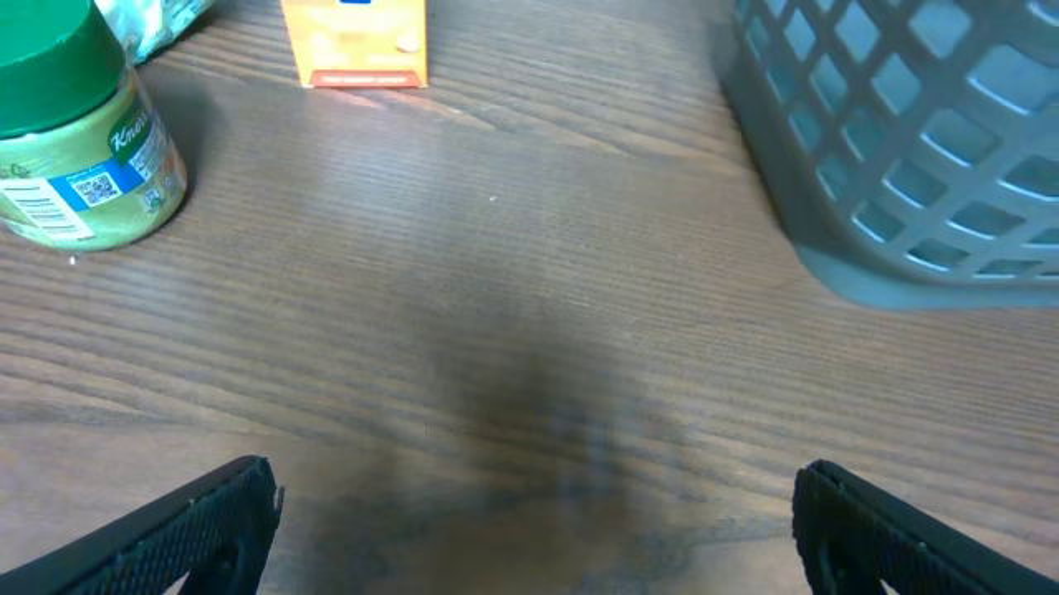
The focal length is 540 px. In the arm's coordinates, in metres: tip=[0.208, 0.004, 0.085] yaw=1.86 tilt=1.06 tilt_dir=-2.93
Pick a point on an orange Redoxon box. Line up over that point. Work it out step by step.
Orange Redoxon box: at (358, 38)
Going straight down, the gripper lands at: (488, 567)
Error right in the picture ≈ -0.081 m
Error up in the picture ≈ 0.235 m
Picture right, in the arm's axes = (cos(yaw), sin(yaw)) = (cos(1.86), sin(1.86)) = (-0.285, 0.958)
Picture up, in the arm's axes = (-sin(yaw), cos(yaw)) = (-0.958, -0.285)
Move = error right × picture right + error up × picture up = -0.081 × (-0.285, 0.958) + 0.235 × (-0.958, -0.285) = (-0.202, -0.145) m
Goal = tip + move = (0.208, 0.004) + (-0.202, -0.145) = (0.006, -0.141) m
Length of the move = √((-0.202)² + (-0.145)²) = 0.249 m
Lined up before moving (within 0.02 m)? 0.249 ≥ 0.02, so no
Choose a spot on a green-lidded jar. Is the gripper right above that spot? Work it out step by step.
Green-lidded jar: at (93, 176)
Going straight down, the gripper lands at: (488, 567)
Error right in the picture ≈ -0.152 m
Error up in the picture ≈ 0.117 m
Picture right, in the arm's axes = (cos(yaw), sin(yaw)) = (cos(1.86), sin(1.86)) = (-0.285, 0.958)
Picture up, in the arm's axes = (-sin(yaw), cos(yaw)) = (-0.958, -0.285)
Move = error right × picture right + error up × picture up = -0.152 × (-0.285, 0.958) + 0.117 × (-0.958, -0.285) = (-0.069, -0.179) m
Goal = tip + move = (0.208, 0.004) + (-0.069, -0.179) = (0.139, -0.175) m
Length of the move = √((-0.069)² + (-0.179)²) = 0.192 m
Lined up (within 0.02 m)? 0.192 ≥ 0.02, so no
